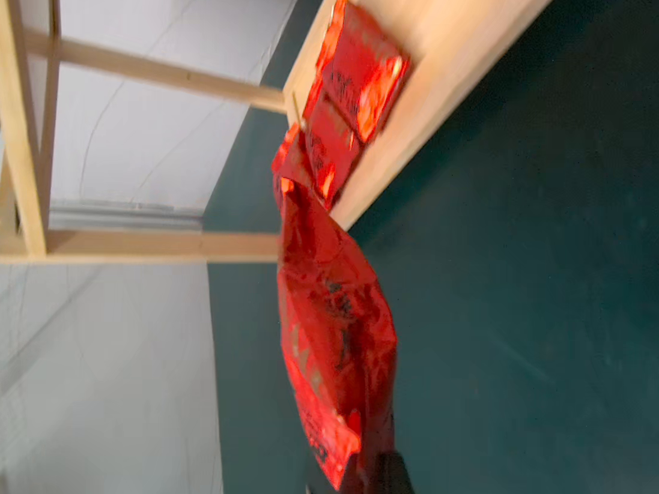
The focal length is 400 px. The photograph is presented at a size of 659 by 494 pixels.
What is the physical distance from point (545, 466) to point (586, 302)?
0.254 feet

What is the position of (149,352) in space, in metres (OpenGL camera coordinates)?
(-0.312, -0.173, -0.737)

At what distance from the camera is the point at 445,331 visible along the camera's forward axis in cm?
24.6

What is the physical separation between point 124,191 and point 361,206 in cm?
62.3

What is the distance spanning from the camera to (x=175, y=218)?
2.763 ft

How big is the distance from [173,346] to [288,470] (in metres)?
0.400

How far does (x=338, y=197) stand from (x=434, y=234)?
9.0cm

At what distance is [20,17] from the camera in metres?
0.176

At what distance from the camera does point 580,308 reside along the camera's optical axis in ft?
0.574

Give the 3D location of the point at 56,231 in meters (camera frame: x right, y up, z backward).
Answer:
(-0.170, 0.009, -0.269)

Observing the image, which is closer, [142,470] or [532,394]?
[532,394]

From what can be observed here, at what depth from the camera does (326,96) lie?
30.6 centimetres

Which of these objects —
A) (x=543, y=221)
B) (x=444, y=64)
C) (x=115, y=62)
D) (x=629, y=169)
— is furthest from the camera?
(x=115, y=62)

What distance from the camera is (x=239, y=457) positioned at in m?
0.577

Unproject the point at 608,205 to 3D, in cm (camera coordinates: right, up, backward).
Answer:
(12.2, 1.7, -16.7)

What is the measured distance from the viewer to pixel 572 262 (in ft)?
0.589

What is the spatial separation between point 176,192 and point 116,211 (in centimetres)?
11.4

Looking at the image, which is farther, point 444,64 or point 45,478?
point 45,478

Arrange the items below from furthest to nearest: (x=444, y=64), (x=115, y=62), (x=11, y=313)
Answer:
(x=11, y=313) > (x=115, y=62) > (x=444, y=64)

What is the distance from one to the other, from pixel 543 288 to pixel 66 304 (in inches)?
30.09

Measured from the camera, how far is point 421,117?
238 mm

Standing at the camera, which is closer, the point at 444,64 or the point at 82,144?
the point at 444,64

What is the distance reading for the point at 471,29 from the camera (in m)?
0.208
